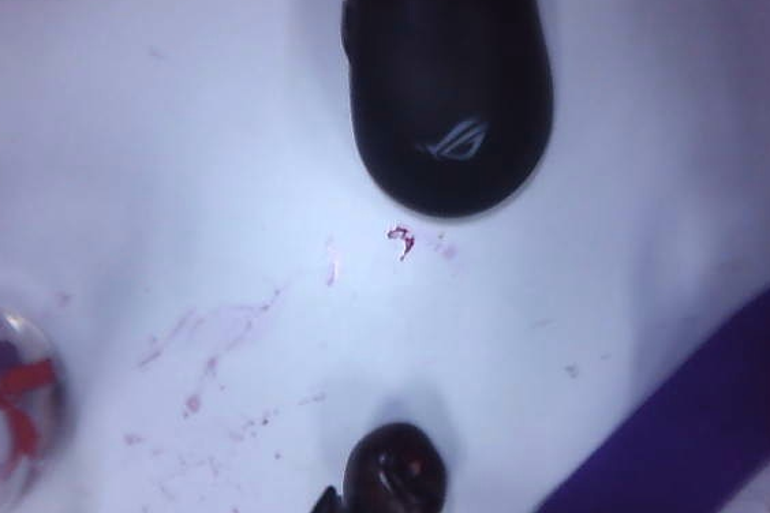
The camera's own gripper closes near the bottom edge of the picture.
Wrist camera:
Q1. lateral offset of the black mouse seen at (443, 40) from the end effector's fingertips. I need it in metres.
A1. Something like 0.019 metres to the right.

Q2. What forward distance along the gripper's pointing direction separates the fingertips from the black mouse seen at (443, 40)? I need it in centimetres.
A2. Roughly 13.2 centimetres ahead of the tips.

